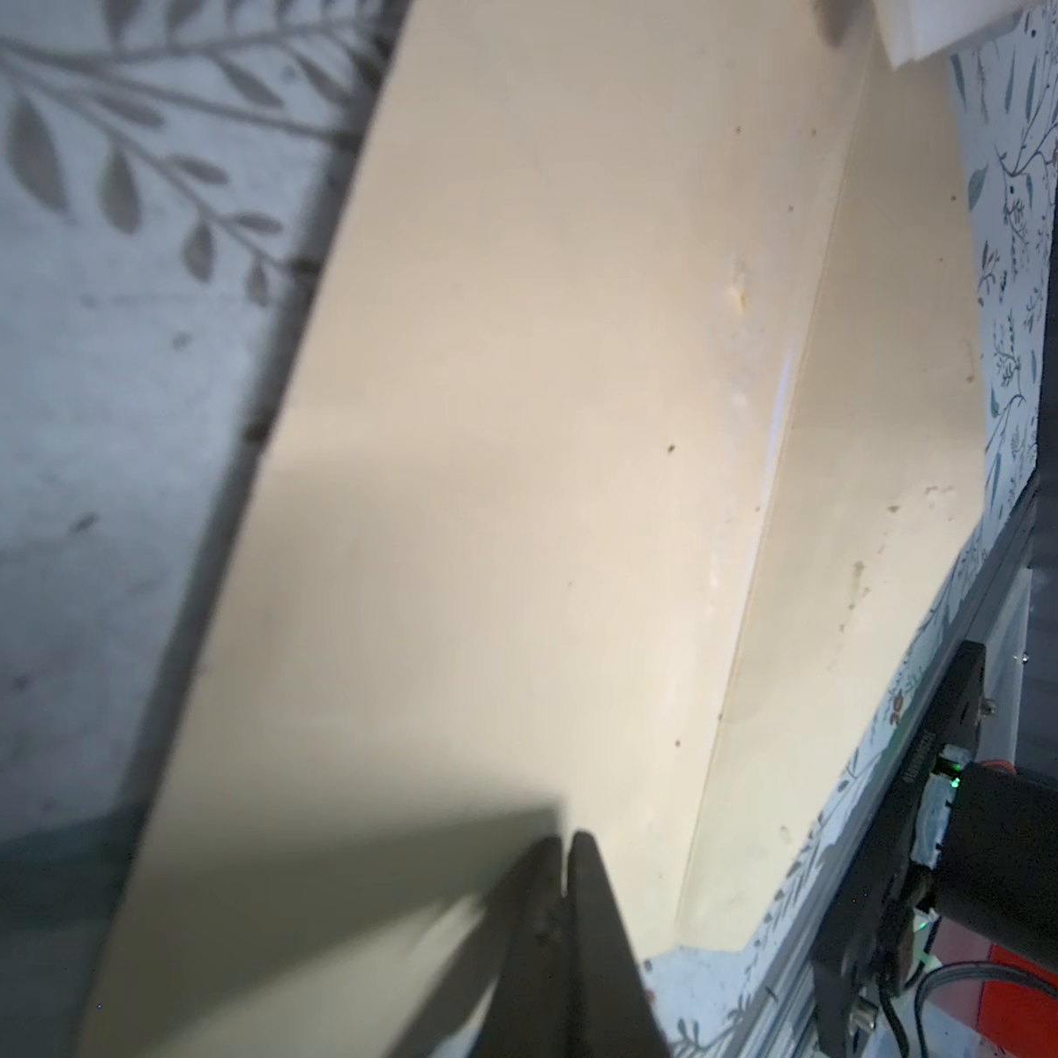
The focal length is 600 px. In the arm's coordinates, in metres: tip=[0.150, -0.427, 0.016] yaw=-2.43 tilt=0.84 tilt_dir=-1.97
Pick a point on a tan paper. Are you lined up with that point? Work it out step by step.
Tan paper: at (540, 459)
Going straight down, the gripper lands at: (556, 873)
Error right in the image ≈ -0.007 m
Error up in the image ≈ 0.060 m
Image right, in the arm's axes = (cos(yaw), sin(yaw)) = (cos(-2.43), sin(-2.43)) = (-0.757, -0.653)
Image up, in the arm's axes = (-sin(yaw), cos(yaw)) = (0.653, -0.757)
Move = error right * image right + error up * image up = -0.007 * (-0.757, -0.653) + 0.060 * (0.653, -0.757) = (0.044, -0.041) m
New position = tip + move = (0.150, -0.427) + (0.044, -0.041) = (0.194, -0.468) m
Length of the move = sqrt(0.044^2 + (-0.041)^2) = 0.060 m
Lined up (within 0.02 m)? 0.060 >= 0.02, so no
